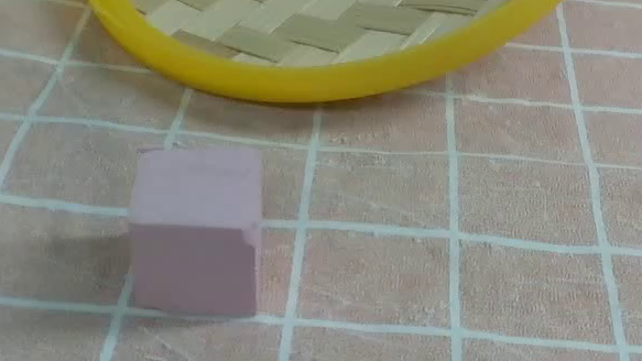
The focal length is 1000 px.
Which is further into the scene, point [210, 332] or point [195, 75]?
Point [195, 75]
Checking: how far is point [195, 75] from the pink cube at [195, 232]?
10.9 centimeters
Camera-to-pink cube at [195, 232] range?
26.7 centimeters
distance from camera to point [23, 253]?
30.4 centimeters
How far back from the lens is point [541, 31]?
41.0 centimeters
Pick the nearer of point [269, 317] and point [479, 15].
Point [269, 317]
How far is point [292, 174] from me, looking through this camera?
33.5 centimeters
